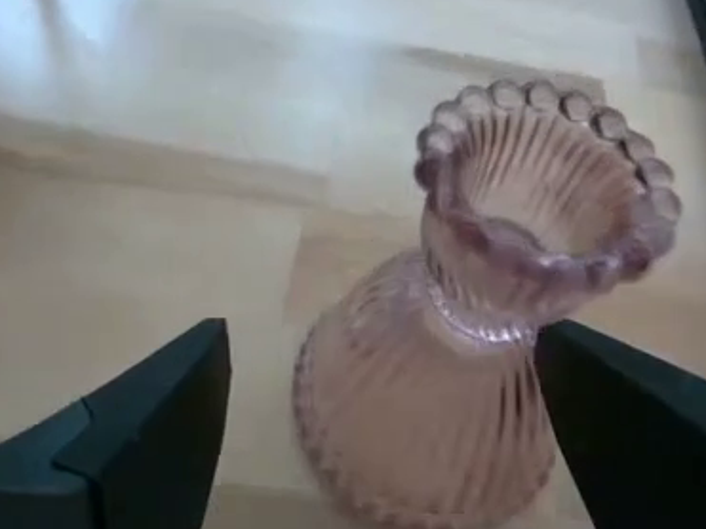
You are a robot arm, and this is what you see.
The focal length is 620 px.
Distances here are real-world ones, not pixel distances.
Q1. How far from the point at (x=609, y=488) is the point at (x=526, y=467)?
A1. 6.0 cm

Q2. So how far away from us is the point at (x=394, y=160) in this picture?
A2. 21.2 cm

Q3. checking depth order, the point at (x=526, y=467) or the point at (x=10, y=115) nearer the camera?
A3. the point at (x=526, y=467)

